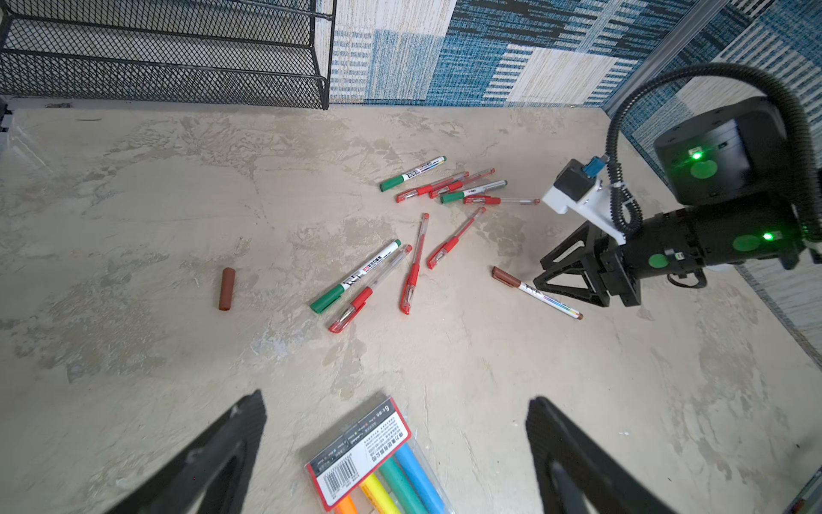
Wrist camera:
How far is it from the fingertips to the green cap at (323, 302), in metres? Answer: approx. 0.244 m
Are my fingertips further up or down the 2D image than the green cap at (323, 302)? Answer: down
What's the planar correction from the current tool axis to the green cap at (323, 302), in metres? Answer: left: 0.077 m, down: 0.109 m
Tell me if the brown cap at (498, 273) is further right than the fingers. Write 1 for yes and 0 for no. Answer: 1
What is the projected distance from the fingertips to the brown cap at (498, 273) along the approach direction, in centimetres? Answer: approx. 28.6 cm
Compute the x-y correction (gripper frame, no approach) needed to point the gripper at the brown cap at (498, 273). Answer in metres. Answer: right: 0.151 m, down: 0.125 m
